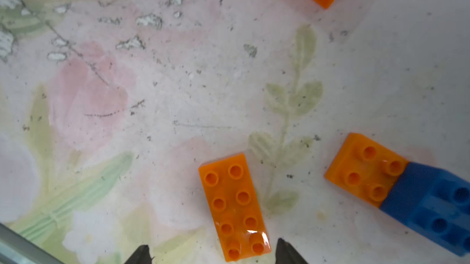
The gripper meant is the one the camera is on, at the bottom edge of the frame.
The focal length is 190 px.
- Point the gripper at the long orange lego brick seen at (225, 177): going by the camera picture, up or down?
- up
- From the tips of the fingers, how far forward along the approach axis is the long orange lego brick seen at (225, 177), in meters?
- 0.039 m
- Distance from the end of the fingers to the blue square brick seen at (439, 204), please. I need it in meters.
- 0.113 m
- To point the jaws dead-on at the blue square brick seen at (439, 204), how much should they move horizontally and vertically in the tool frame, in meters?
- right: 0.110 m, up: 0.021 m
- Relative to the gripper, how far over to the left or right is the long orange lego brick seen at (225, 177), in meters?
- right: 0.007 m
